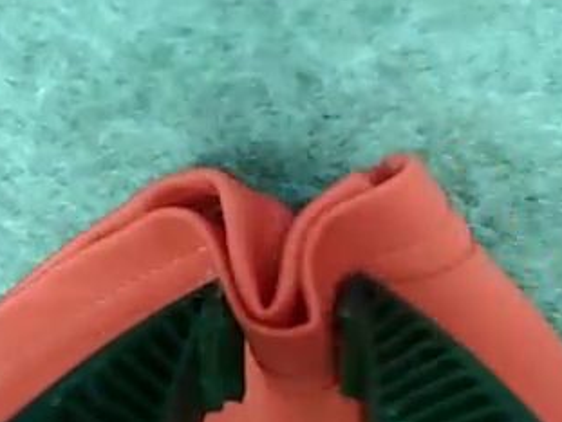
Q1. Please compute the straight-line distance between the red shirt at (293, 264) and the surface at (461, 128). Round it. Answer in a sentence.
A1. The red shirt at (293, 264) and the surface at (461, 128) are 3cm apart.

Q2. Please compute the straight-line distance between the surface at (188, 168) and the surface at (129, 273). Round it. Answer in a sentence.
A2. The surface at (188, 168) and the surface at (129, 273) are 2cm apart.

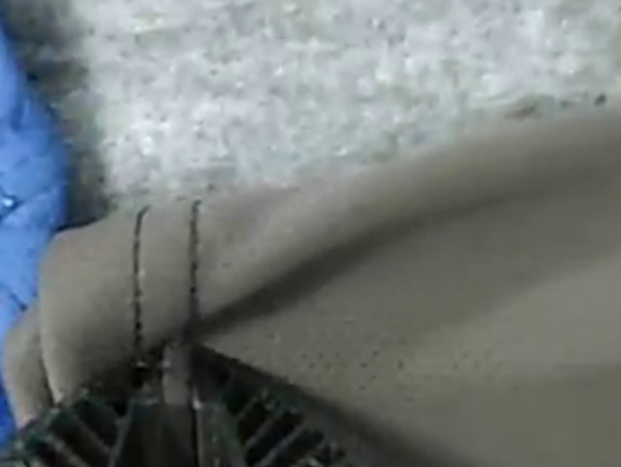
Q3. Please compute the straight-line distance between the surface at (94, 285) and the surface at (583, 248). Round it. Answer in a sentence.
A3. The surface at (94, 285) and the surface at (583, 248) are 5cm apart.

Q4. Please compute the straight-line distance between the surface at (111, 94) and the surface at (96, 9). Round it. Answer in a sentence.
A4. The surface at (111, 94) and the surface at (96, 9) are 1cm apart.

